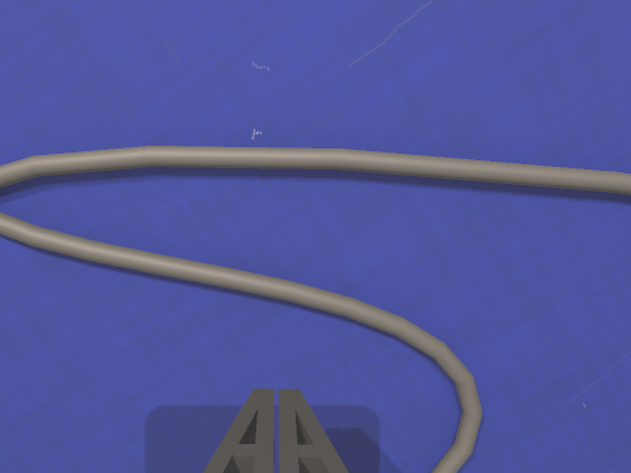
(1) How far do the arm's fingertips sit from the spot at pixel (346,250)? (Unit: inches) Reply in plain English.
Solution: Right now, the spot at pixel (346,250) is 1.8 inches from the gripper tips.
(2) Need to align with the spot at pixel (318,258): what's my horizontal and vertical correction? (Unit: inches) Reply in plain English.
Solution: The in-plane displacement between the gripper axis and the spot at pixel (318,258) amounts to 0.5 inches to the right and 0.9 inches up.
(3) need to line the fingers up with the spot at pixel (475,134), which way, left or right? Reply in plain English.
Solution: The spot at pixel (475,134) lies to the gripper's right.
(4) Seen from my wrist camera, is the spot at pixel (475,134) above or below my line, and how far? (Unit: inches) Reply in plain English.
Solution: The up/down move of the end effector in its own frame that lines it up with the spot at pixel (475,134) is 2.2 inches up.
(5) How far does the hand need to go straight ahead to be even with the spot at pixel (318,258)? (Unit: inches) Reply in plain English.
Solution: Counting only the direction the gripper points, the spot at pixel (318,258) is ahead of the jaw tips by 1.4 inches.
(6) How far ahead of the fingertips, along the approach axis, is the spot at pixel (475,134)? (Unit: inches) Reply in plain English.
Solution: Ignoring sideways offset, the spot at pixel (475,134) is ahead of the fingertips along the approach axis by 1.4 inches.
